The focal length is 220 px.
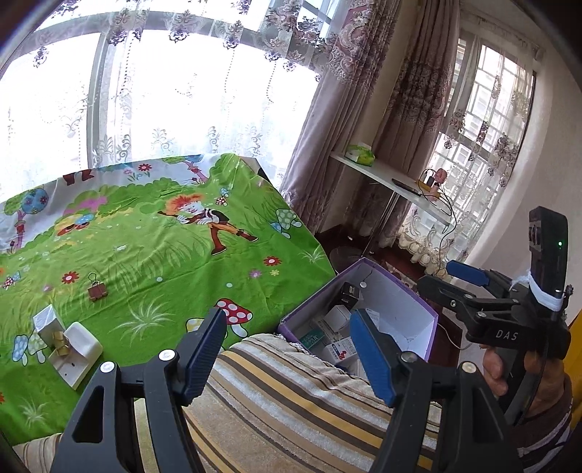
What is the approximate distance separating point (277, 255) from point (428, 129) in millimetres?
1433

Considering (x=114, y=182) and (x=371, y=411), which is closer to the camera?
(x=371, y=411)

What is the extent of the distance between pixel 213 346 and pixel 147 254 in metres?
0.35

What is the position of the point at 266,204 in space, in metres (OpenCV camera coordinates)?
(-0.049, -0.114, 0.530)

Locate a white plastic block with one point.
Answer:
(78, 351)

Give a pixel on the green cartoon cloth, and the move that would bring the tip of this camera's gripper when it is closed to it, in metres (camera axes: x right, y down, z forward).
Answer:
(153, 255), offset (-0.245, -0.028, 0.230)

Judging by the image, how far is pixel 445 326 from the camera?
1.22 metres

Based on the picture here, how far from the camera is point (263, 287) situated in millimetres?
380

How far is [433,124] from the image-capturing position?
107.2cm

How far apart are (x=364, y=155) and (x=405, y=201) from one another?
2.269ft

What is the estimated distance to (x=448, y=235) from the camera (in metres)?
1.32

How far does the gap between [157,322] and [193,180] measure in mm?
477

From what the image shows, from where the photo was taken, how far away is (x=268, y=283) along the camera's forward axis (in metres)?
0.39

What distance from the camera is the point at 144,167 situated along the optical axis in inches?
22.02

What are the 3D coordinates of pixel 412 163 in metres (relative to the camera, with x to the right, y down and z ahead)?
(0.880, -0.619, 1.311)

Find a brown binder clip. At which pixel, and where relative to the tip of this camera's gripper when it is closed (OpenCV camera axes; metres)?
(97,290), offset (-0.297, 0.026, 0.125)

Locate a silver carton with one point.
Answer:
(47, 322)

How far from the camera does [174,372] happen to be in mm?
65

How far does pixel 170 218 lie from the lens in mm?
460

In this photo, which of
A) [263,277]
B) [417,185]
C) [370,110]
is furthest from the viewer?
[417,185]

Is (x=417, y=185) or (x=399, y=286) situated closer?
(x=399, y=286)
